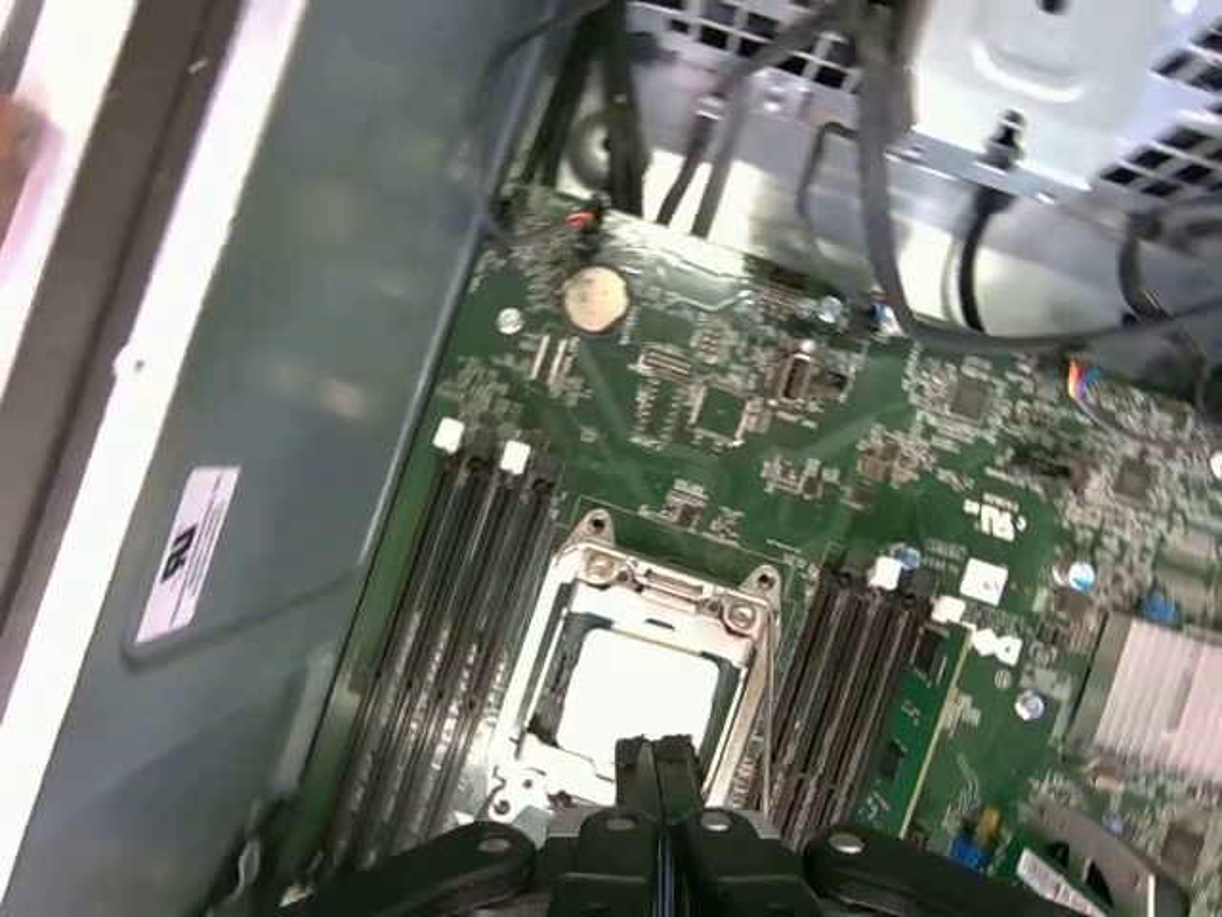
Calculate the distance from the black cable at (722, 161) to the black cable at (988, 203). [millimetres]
88

